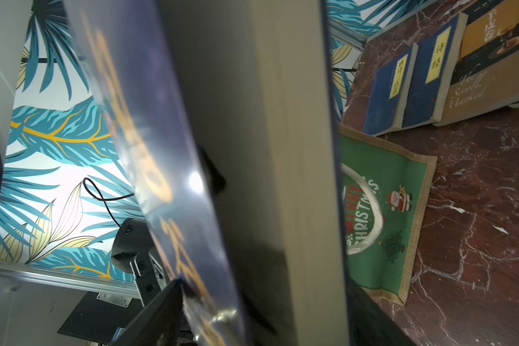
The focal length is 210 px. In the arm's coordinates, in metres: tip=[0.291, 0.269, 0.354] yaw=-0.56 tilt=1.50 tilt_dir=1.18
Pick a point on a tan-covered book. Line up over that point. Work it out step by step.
Tan-covered book: at (485, 96)
Going straight down, the gripper lands: right of the image
Error right in the image ≈ 0.131 m (as if seen from straight overhead; perspective puts the point's pixel left of the landing spot)
Error up in the image ≈ 0.266 m
Image right, in the arm's axes = (cos(yaw), sin(yaw)) = (cos(-0.56), sin(-0.56)) = (0.847, -0.531)
Image up, in the arm's axes = (-sin(yaw), cos(yaw)) = (0.531, 0.847)
Move = error right · image right + error up · image up = 0.131 · (0.847, -0.531) + 0.266 · (0.531, 0.847) = (0.252, 0.156) m
New position = tip + move = (0.291, 0.269) + (0.252, 0.156) = (0.543, 0.425) m
Distance to move = √(0.252² + 0.156²) = 0.296 m
Lined up before moving (within 0.02 m)? 0.296 ≥ 0.02, so no
